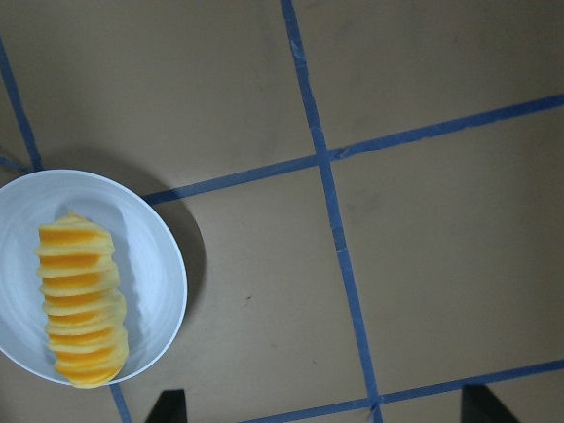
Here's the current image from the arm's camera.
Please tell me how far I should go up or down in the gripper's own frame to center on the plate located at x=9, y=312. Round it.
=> down: 4 cm
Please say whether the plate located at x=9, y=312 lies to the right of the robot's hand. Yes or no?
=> no
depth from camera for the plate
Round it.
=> about 42 cm
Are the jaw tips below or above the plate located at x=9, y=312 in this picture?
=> below
